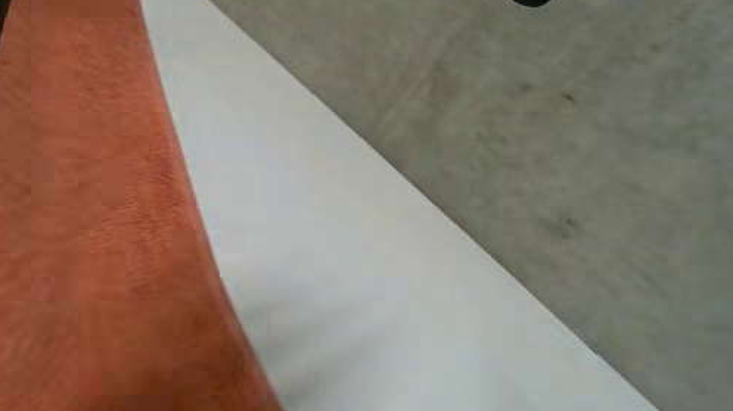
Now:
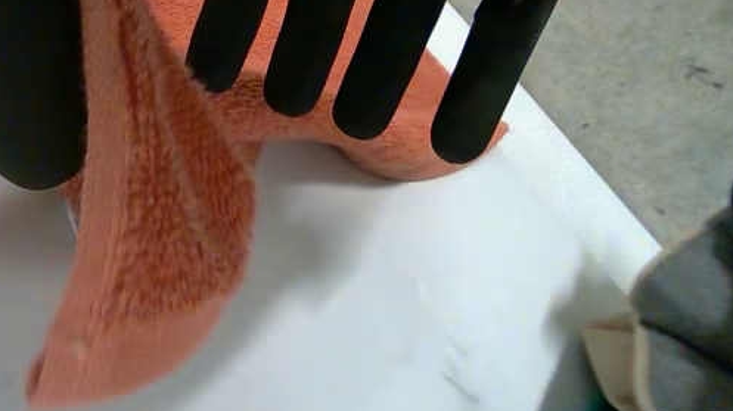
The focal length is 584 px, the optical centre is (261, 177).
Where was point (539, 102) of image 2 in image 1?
[637, 388]
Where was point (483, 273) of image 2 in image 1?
out of view
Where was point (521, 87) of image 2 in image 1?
[616, 373]
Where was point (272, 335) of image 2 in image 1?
out of view
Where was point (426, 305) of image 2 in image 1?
out of view
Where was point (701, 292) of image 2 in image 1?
out of view
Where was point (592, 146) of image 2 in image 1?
out of view
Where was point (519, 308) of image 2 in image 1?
out of view
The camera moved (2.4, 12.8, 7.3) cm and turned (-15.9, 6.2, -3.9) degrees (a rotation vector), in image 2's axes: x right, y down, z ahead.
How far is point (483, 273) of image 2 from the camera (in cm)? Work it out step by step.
Match in image 1: out of view, so can't triangulate
Depth by eye ≈ 26.5 cm
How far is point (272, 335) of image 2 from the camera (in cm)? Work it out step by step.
Match in image 1: out of view, so can't triangulate
Depth by eye ≈ 17.1 cm
